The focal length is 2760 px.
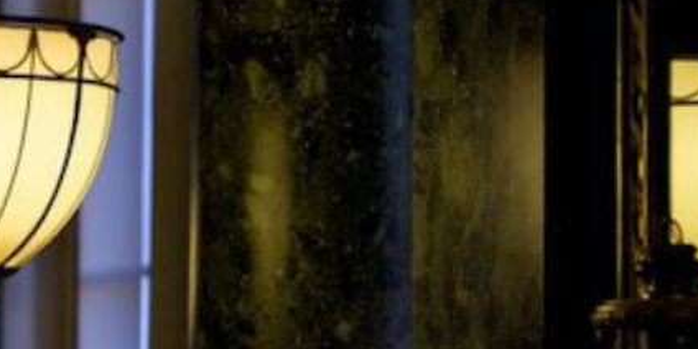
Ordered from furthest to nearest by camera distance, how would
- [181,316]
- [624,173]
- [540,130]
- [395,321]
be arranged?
[181,316]
[395,321]
[540,130]
[624,173]

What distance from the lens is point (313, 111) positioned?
3657 millimetres

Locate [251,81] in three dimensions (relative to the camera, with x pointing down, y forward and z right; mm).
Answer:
(-125, 3717, -132)

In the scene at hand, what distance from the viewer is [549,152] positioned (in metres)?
2.88

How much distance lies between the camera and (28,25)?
9.71ft

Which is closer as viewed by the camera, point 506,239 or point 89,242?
point 506,239

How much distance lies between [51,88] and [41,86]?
0.6 inches

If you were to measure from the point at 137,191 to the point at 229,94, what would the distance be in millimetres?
1845

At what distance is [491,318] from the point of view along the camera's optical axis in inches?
118

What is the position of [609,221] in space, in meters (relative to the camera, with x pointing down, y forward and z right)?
(0.05, 2.87, 0.27)

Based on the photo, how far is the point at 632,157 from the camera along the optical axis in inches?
93.8

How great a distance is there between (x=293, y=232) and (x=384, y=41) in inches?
11.1

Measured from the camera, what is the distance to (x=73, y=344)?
5.86 metres

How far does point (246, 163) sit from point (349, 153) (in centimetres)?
17

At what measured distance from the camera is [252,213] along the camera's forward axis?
12.2 ft

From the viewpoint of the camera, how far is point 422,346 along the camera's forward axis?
10.5 feet

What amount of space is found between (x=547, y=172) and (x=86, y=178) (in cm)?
54

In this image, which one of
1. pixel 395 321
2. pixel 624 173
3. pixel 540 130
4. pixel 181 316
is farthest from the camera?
pixel 181 316

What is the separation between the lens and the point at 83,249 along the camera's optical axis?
5.81 m

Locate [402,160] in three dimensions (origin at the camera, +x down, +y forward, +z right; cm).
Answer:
(-2, 366, 7)

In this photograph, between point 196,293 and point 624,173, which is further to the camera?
point 196,293

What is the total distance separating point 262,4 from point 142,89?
1.83 meters

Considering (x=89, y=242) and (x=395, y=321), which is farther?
(x=89, y=242)
